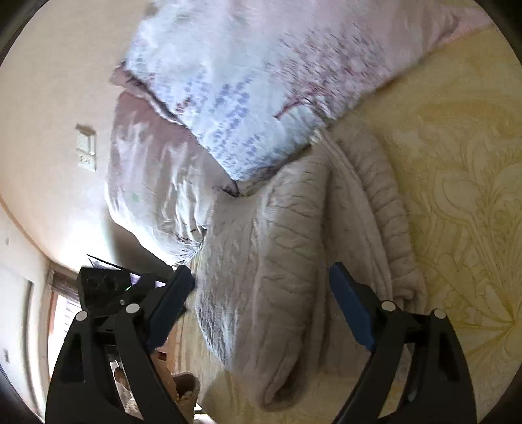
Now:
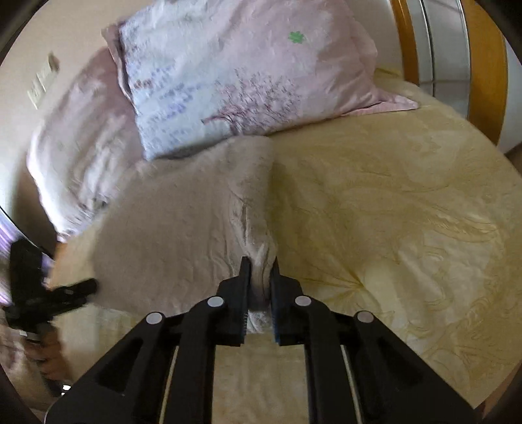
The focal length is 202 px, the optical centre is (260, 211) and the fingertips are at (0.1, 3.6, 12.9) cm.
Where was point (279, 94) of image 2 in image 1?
[353, 47]
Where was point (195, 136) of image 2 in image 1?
[274, 136]
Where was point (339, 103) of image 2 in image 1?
[425, 37]
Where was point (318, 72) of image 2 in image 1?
[381, 3]
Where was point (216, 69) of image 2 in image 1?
[255, 49]
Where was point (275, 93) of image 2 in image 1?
[348, 48]
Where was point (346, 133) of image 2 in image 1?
[453, 77]
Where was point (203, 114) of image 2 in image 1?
[272, 109]
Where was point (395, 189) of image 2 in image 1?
out of view
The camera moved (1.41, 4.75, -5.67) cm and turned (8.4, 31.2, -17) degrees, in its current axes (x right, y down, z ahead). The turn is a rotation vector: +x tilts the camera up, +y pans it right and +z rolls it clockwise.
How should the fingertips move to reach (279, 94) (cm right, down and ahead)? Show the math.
Same point in image 1: (353, 47)
Lens distortion: too large to triangulate
Estimated depth ≈ 22.8 cm
Right of the camera ≈ 2.4 cm
Down from the camera ≈ -15.2 cm
Offset = (right, down, depth) − fingertips = (2.4, -15.2, 22.8) − (0.1, 3.6, 12.9) = (2.3, -18.8, 9.9) cm
Between the fingers? no
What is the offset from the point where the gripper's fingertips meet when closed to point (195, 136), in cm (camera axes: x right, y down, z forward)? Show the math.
Same point in image 1: (274, 136)
Lens distortion: too large to triangulate
Estimated depth ≈ 26.9 cm
Right of the camera ≈ -9.6 cm
Down from the camera ≈ -11.0 cm
Offset = (right, down, depth) − fingertips = (-9.6, -11.0, 26.9) − (0.1, 3.6, 12.9) = (-9.7, -14.6, 14.0) cm
Between the fingers? no
